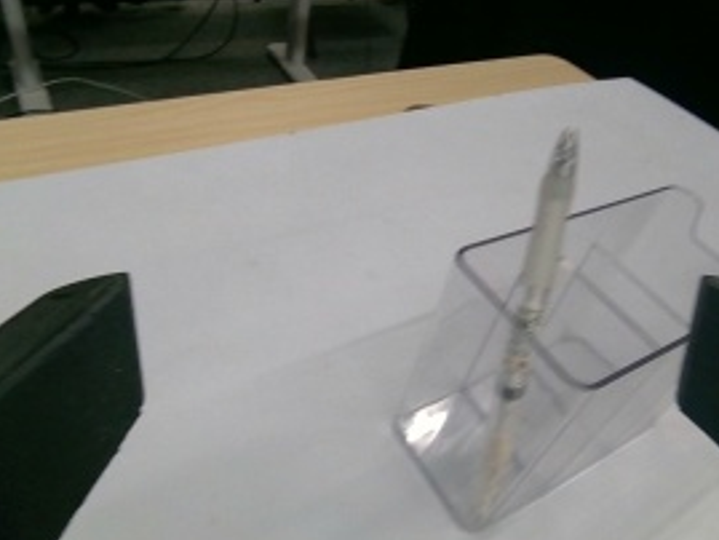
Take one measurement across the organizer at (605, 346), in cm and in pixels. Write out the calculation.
Actual size ≈ 15.3 cm
Edges: (402, 436), (705, 244)
Size in the image = √((705 − 402)² + (436 − 244)²) = 359 px
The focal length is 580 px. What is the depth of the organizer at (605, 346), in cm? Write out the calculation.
Distance = focal length × actual size / size in the image = 580 × 15.3 / 359 = 24.7 cm
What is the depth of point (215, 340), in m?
0.273
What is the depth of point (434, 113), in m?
0.460
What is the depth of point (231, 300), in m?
0.291
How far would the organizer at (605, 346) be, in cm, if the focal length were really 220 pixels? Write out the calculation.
Distance = focal length × actual size / size in the image = 220 × 15.3 / 359 = 9.4 cm
